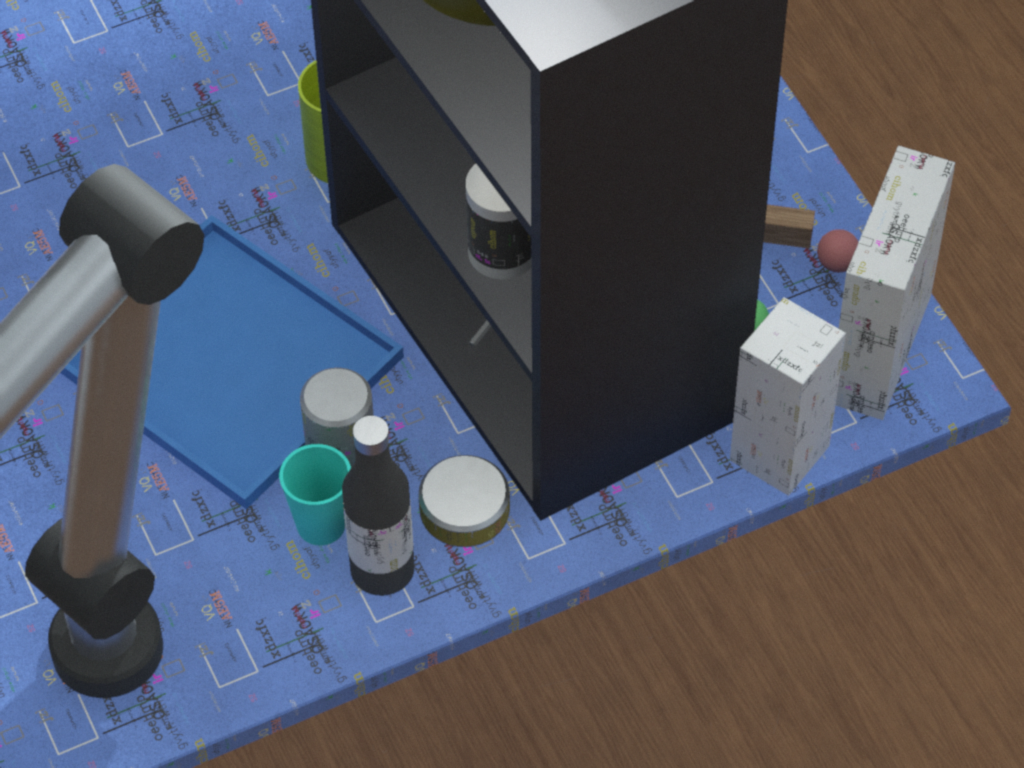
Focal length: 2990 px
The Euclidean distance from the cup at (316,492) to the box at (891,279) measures 57 cm.
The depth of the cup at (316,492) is 279 cm.
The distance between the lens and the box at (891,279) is 269 cm.
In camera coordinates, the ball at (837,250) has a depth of 293 cm.
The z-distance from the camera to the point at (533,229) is 244 cm.
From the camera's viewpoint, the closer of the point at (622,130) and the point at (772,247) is the point at (622,130).
